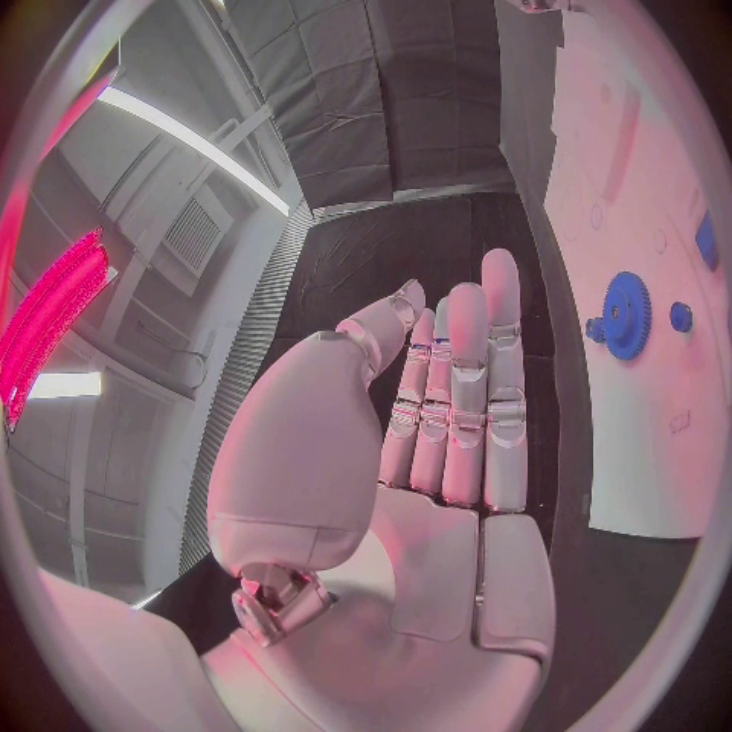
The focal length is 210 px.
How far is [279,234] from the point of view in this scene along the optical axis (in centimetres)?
163.8

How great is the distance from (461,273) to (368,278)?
0.44 meters

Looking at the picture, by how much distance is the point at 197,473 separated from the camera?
1.03 meters

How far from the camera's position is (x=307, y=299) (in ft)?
3.67

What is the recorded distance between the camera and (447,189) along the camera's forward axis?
3.321 ft

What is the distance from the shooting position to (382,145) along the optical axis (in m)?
0.91

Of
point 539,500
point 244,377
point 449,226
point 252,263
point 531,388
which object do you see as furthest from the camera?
point 252,263

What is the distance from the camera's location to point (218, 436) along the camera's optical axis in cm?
106.5

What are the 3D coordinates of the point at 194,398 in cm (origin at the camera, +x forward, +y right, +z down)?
(124.1, -134.6, 19.4)

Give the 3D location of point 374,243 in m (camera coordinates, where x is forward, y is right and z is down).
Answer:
(1.069, 0.024, -0.550)

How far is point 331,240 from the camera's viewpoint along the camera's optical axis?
1245 mm

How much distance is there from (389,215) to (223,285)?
1.57m

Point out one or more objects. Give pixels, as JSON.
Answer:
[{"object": "gear", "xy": [622, 316]}, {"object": "small blue peg", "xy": [682, 316]}]

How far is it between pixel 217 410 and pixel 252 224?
168.6 centimetres

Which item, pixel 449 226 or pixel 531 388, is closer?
pixel 531 388

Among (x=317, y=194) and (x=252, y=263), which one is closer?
(x=317, y=194)

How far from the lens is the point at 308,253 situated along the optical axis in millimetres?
1294

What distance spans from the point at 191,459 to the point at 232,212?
1998 millimetres
